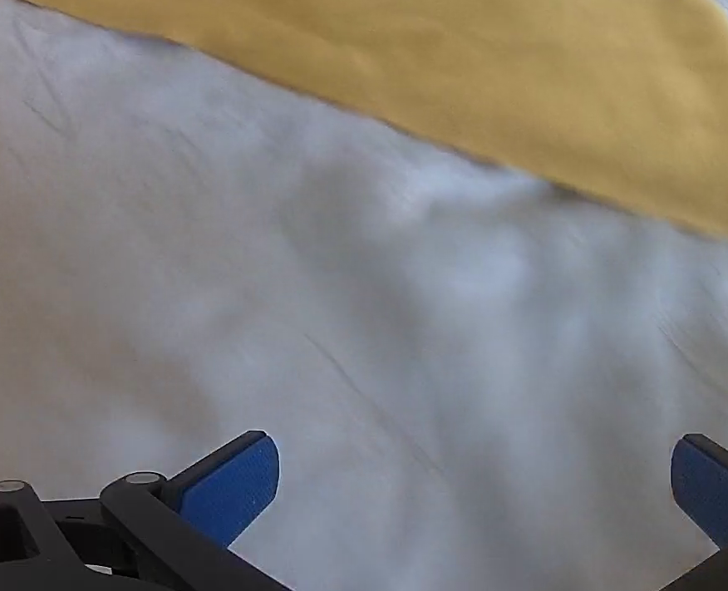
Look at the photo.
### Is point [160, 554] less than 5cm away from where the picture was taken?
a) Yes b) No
b

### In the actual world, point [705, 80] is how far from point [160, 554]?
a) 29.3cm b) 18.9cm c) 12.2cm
a

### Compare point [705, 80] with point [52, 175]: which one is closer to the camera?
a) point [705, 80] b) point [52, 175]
b

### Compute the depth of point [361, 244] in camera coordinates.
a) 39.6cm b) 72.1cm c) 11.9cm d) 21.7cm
d

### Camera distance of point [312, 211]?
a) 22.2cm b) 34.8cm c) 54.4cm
a

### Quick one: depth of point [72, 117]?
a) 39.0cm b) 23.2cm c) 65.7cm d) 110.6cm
b

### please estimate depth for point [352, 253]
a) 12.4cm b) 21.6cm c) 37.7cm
b

